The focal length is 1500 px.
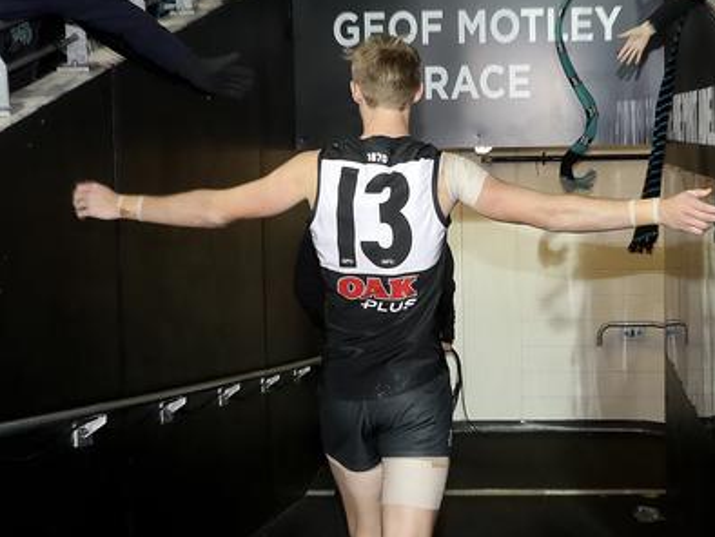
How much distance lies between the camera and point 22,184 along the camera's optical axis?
14.4 feet

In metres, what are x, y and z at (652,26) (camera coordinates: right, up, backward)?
(1.43, 1.17, -7.29)

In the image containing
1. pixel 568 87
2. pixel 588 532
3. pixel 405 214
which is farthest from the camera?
pixel 568 87

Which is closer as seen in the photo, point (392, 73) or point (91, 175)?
point (392, 73)

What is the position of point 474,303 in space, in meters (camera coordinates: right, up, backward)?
(0.98, -0.30, -12.50)

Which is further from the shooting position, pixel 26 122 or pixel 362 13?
pixel 362 13

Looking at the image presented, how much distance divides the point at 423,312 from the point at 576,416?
8777 millimetres

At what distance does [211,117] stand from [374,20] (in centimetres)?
226

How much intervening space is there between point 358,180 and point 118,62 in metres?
1.82

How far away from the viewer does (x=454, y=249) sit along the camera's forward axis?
40.6 feet

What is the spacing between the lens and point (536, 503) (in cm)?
759

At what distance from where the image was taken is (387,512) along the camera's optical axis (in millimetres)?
3905

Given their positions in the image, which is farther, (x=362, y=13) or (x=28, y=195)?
(x=362, y=13)

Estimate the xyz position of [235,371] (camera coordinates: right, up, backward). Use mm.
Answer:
(-567, -475, -6949)

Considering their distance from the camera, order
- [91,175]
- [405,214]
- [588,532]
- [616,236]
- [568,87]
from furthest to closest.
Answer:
1. [616,236]
2. [568,87]
3. [588,532]
4. [91,175]
5. [405,214]

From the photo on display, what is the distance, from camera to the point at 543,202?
12.2 feet

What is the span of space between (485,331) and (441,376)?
859 cm

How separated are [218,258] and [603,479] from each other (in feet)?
13.0

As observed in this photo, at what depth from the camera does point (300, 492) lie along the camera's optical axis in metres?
8.19

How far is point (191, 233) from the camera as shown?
20.4 ft

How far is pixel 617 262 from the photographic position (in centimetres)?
1221

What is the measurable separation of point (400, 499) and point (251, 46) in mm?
4245

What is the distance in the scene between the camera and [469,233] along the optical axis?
1243cm
